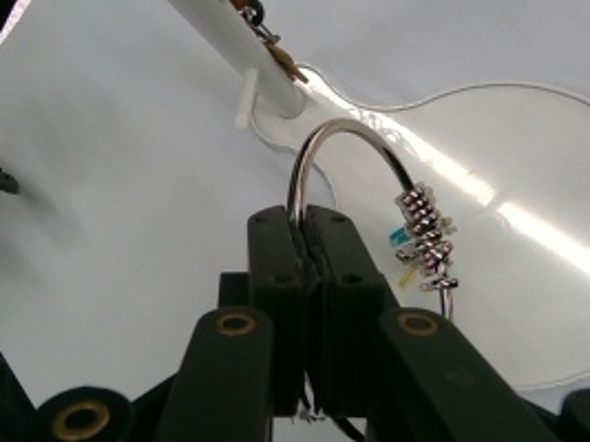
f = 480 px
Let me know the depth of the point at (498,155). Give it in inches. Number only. 10.9
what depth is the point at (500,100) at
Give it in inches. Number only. 11.1
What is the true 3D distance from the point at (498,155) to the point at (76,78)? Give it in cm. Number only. 33.8
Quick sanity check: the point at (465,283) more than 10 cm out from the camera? Yes.
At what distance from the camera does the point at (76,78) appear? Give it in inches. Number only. 15.8
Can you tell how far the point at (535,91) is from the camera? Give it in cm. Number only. 27.6
